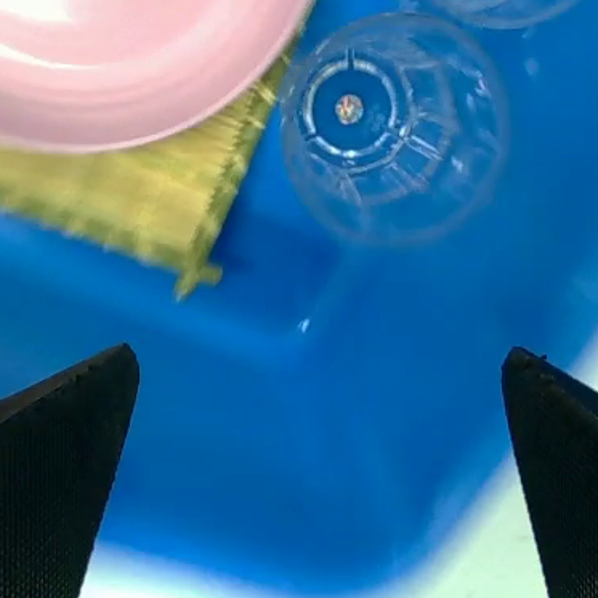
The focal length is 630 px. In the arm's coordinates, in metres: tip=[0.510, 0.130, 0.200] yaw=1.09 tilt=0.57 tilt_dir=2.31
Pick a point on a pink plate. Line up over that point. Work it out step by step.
Pink plate: pixel (72, 10)
Where the gripper would land: (258, 202)
Gap right in the image ≈ -0.071 m
Gap up in the image ≈ 0.086 m
Image right, in the arm's axes = (cos(yaw), sin(yaw)) = (cos(1.09), sin(1.09)) = (0.462, 0.887)
Image up, in the arm's axes = (-sin(yaw), cos(yaw)) = (-0.887, 0.462)
Move = gap right * image right + gap up * image up = -0.071 * (0.462, 0.887) + 0.086 * (-0.887, 0.462) = (-0.109, -0.023) m
Goal = tip + move = (0.510, 0.130) + (-0.109, -0.023) = (0.401, 0.107) m
Distance to move = sqrt((-0.109)^2 + (-0.023)^2) = 0.111 m
Lined up to begin with (within 0.02 m)? 0.111 >= 0.02, so no
